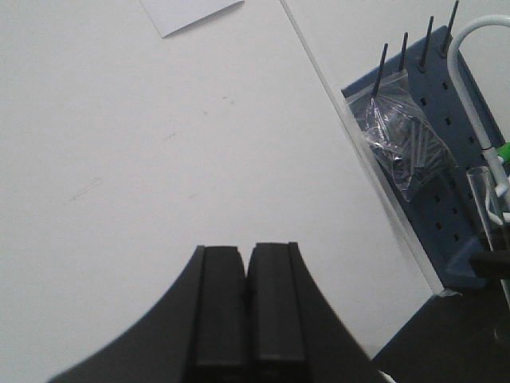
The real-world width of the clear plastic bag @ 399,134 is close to 0.15m.
